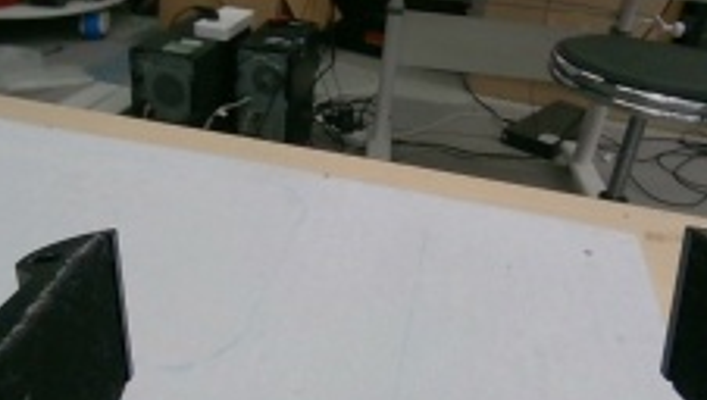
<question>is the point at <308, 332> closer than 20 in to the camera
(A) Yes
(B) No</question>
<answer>A</answer>
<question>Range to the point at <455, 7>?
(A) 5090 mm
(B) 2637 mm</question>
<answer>B</answer>
